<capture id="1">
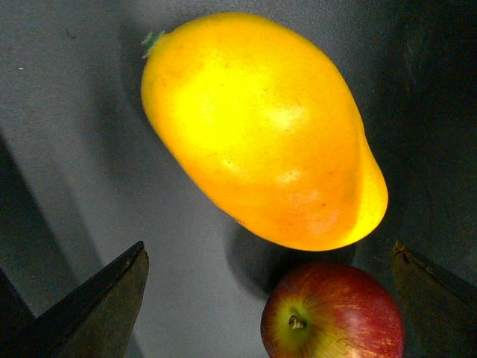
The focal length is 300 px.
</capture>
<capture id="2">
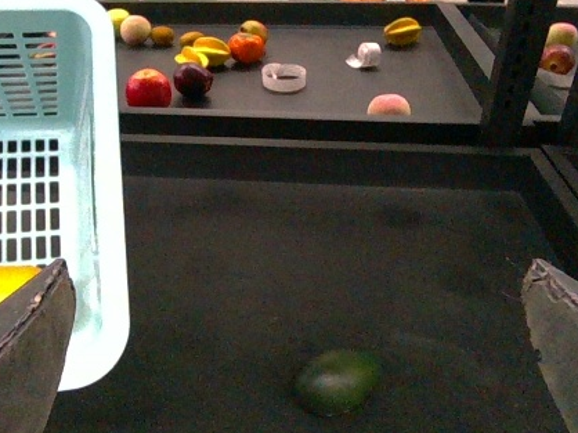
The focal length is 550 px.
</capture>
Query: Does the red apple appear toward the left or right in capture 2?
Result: left
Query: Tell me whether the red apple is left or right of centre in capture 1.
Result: right
